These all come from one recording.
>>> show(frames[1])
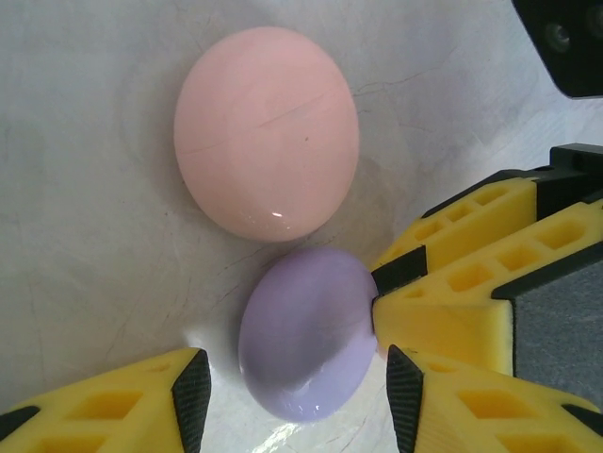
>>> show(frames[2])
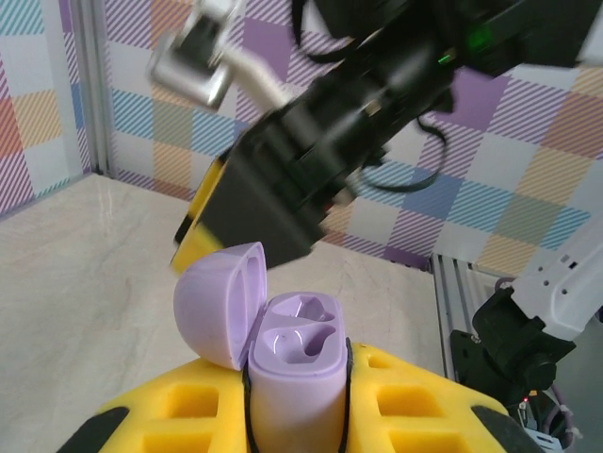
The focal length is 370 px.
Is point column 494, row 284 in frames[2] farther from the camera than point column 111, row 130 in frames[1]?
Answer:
yes
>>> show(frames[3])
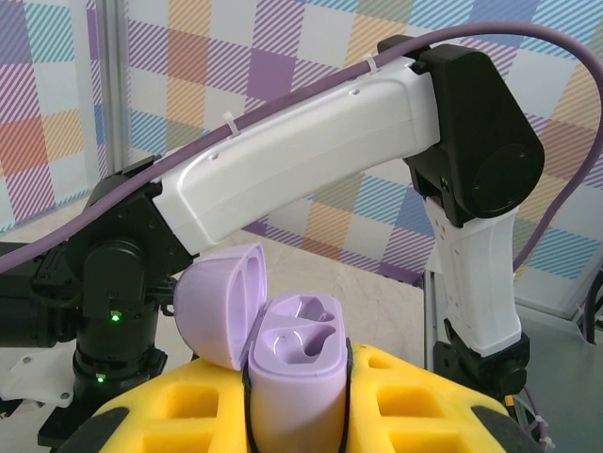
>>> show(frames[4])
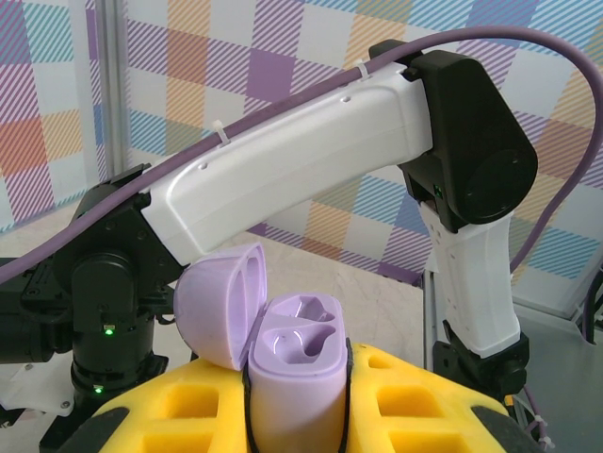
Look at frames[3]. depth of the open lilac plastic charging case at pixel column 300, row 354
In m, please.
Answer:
about 0.085 meters
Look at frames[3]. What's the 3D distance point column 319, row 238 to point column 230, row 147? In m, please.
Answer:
about 0.602 meters
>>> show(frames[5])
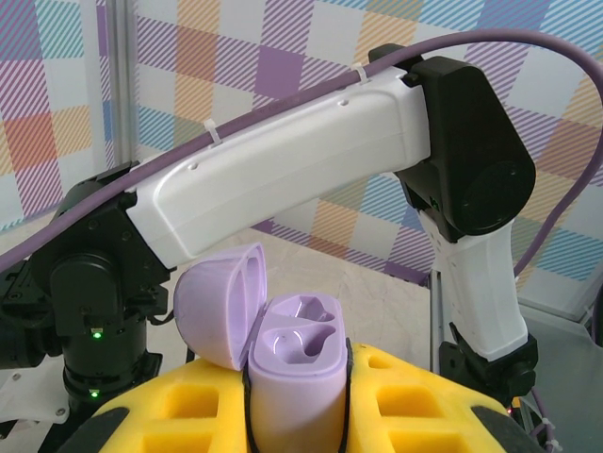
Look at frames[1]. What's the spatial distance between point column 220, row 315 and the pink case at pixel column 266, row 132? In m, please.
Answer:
about 0.050 meters
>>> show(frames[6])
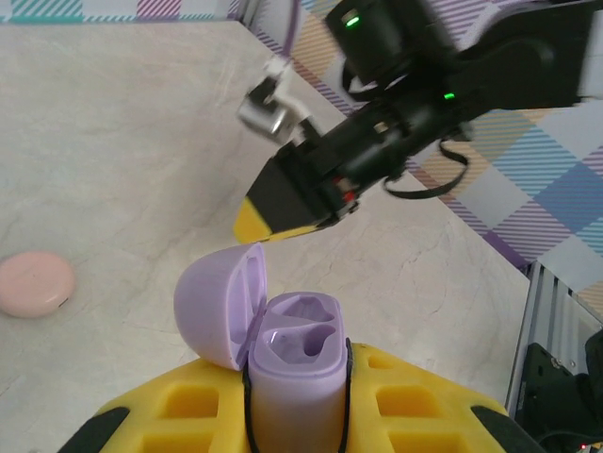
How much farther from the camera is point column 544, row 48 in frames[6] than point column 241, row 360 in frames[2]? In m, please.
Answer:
0.138 meters
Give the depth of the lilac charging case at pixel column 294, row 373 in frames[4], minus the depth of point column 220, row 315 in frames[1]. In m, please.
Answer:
-0.027 meters
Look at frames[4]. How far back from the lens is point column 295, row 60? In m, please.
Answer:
about 0.673 meters
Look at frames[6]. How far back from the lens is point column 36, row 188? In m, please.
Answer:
about 0.319 meters
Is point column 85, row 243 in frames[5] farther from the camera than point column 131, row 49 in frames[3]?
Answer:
no
